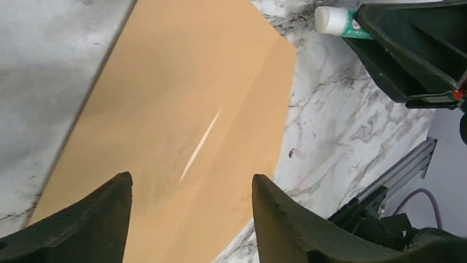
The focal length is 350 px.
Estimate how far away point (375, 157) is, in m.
0.495
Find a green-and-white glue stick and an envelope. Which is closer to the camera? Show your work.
Green-and-white glue stick: pixel (335, 21), depth ≈ 23.6 cm
Envelope: pixel (185, 110), depth ≈ 21.1 cm
Depths: 21.1 < 23.6
Closer to the camera: envelope
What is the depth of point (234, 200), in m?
0.286
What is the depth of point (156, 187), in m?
0.220
